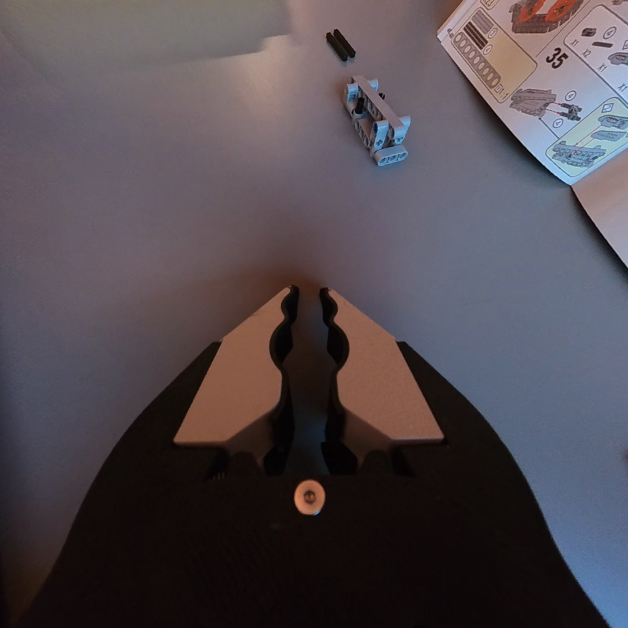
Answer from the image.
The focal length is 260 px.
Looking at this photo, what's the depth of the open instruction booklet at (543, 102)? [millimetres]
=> about 178 millimeters
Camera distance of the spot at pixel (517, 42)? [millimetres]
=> about 190 millimeters
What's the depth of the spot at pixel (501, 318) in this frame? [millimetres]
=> about 161 millimeters
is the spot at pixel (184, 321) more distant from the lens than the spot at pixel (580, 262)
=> no
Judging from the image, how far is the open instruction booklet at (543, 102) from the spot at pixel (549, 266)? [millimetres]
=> about 112 millimeters
